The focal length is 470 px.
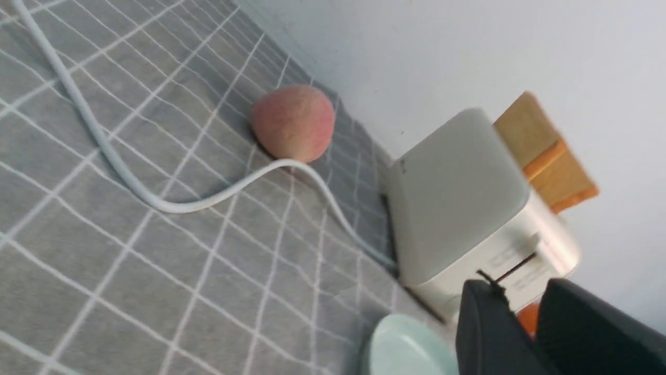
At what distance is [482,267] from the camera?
45.1cm

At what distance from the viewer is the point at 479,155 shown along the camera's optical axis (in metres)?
0.53

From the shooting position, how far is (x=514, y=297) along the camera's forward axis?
0.47m

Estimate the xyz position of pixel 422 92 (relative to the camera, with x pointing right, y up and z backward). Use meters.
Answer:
(0.132, 0.155, -0.727)

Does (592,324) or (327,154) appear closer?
(592,324)

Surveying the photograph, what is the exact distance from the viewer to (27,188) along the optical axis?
230mm

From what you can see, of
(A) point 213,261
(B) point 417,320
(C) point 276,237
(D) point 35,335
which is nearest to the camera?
(D) point 35,335

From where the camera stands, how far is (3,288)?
194 millimetres

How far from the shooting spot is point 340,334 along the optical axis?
0.38m

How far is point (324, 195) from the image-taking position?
0.47 meters

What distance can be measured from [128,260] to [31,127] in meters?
0.09

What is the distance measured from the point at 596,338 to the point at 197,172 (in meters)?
0.31

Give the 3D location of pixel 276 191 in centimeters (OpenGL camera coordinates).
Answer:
(-5.5, 0.2, -42.9)

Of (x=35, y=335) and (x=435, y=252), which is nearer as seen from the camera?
(x=35, y=335)

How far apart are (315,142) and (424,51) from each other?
1.112ft

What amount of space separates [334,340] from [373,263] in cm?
13.5

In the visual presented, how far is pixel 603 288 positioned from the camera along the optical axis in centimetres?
91.3

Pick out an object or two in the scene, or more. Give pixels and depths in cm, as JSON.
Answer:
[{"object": "bread machine", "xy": [457, 192], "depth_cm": 51.3}]
